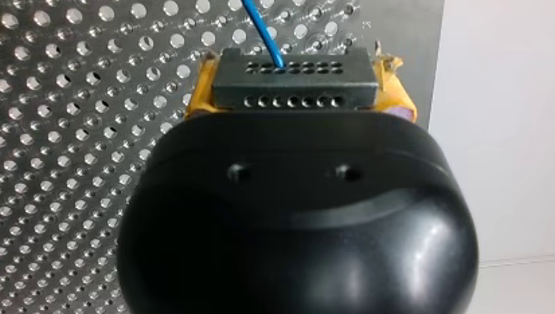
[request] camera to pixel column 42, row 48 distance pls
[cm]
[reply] 26
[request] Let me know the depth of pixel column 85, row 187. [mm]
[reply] 295
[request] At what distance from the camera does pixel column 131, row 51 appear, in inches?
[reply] 10
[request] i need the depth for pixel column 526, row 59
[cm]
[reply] 51
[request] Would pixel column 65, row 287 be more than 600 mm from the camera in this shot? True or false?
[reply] false
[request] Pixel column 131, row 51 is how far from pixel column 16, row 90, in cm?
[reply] 8
